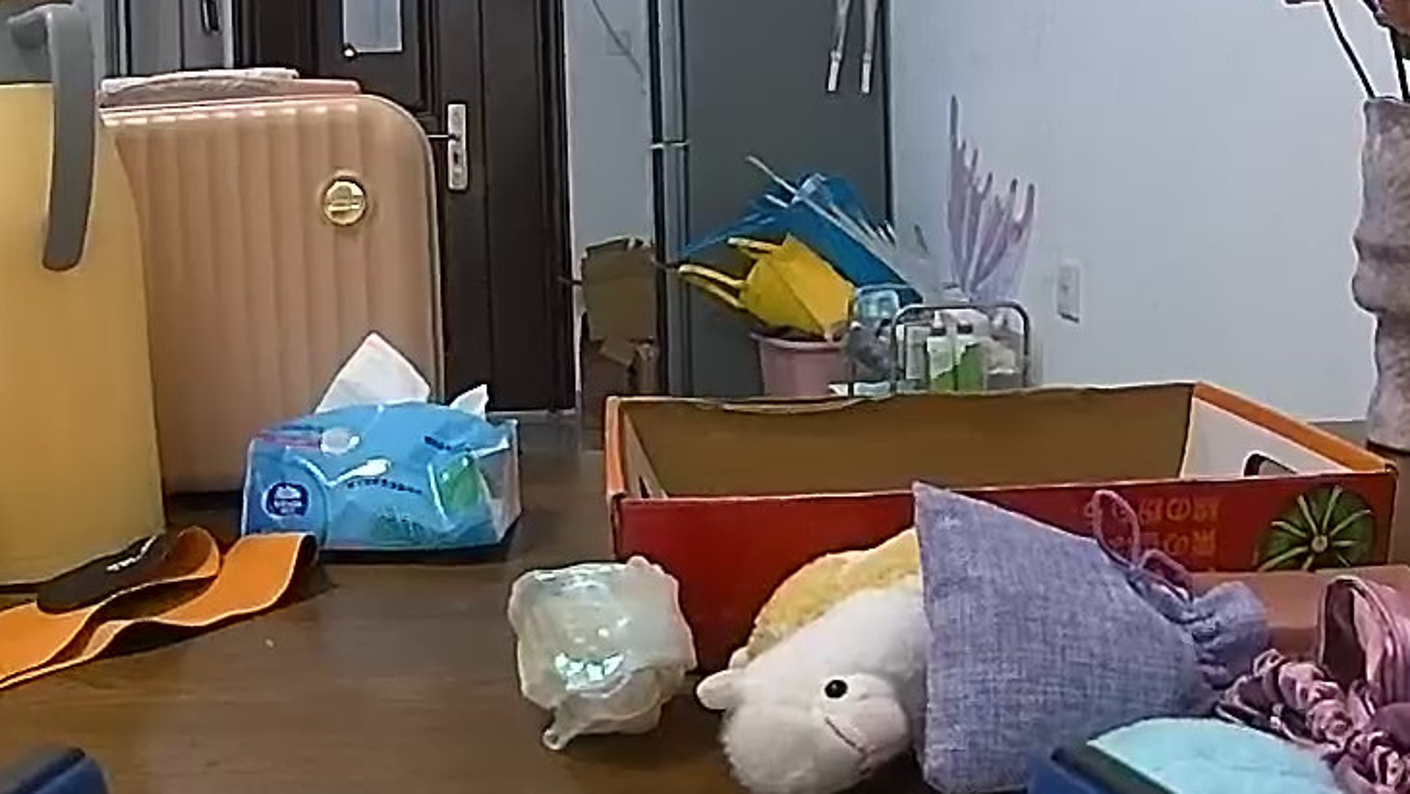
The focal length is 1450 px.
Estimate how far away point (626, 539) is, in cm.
53.8
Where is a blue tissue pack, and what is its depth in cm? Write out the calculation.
Location: (369, 480)
Opposite edges: (246, 477), (516, 477)
Size in the image = 516 - 246 = 270 px
Physical size ≈ 13.7 cm
Depth = focal length · physical size / size in the image = 1450 · 13.7 / 270 = 73.6 cm
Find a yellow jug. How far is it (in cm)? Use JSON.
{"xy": [16, 313], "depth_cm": 65.4}
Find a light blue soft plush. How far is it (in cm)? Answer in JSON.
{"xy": [1260, 785], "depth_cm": 33.9}
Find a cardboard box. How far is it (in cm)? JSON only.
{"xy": [1314, 505], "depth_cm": 53.0}
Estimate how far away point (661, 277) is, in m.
3.600
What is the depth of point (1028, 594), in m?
0.403
